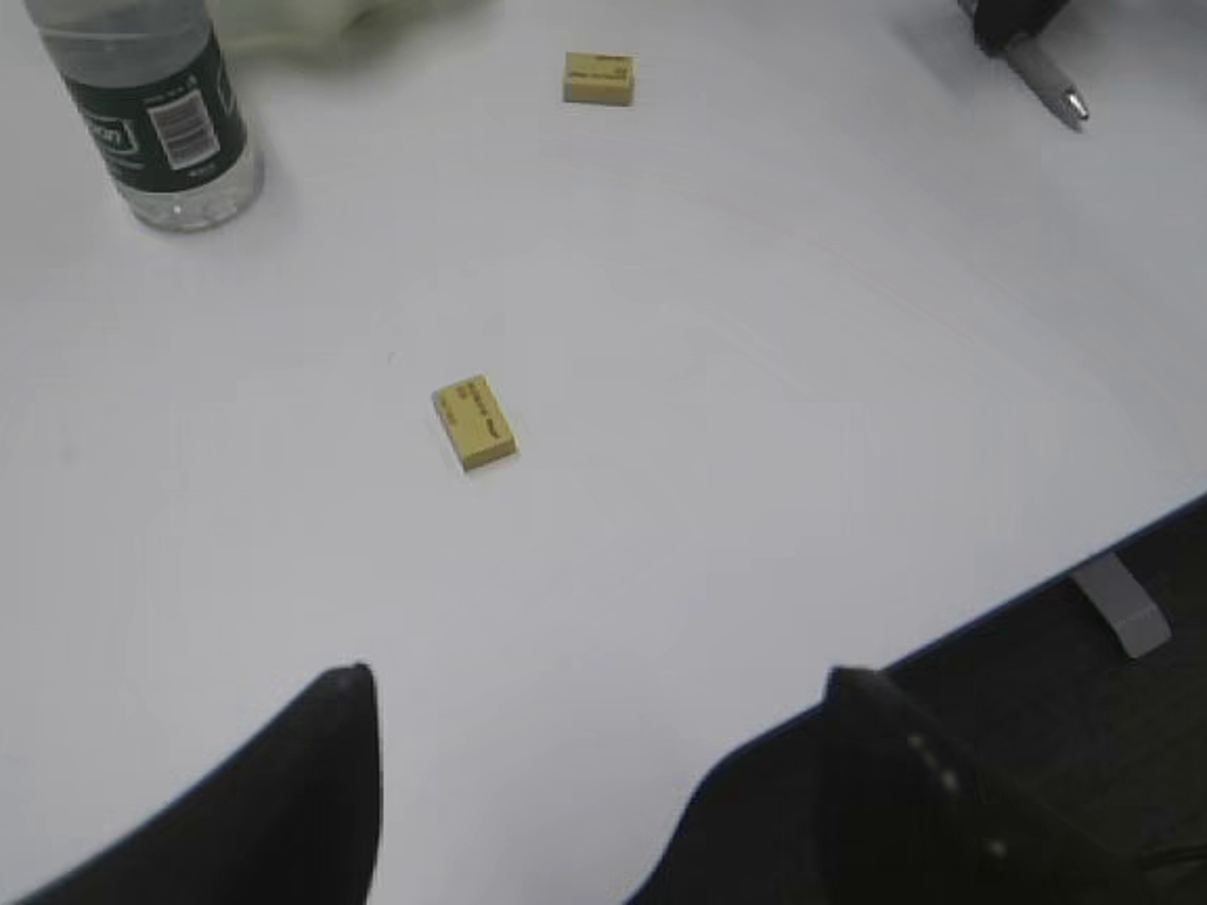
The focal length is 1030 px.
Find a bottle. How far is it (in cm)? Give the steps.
Pixel: (149, 107)
Edges: (87, 125), (226, 73)
Size in pixels = √((226 - 87)² + (125 - 73)²) = 148 px
True size ≈ 5.5 cm
Distance from the camera = focal length × true size / size in pixels = 1030 × 5.5 / 148 = 38.3 cm
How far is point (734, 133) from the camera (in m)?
0.478
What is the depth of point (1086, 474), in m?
0.390
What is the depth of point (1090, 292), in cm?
43.4
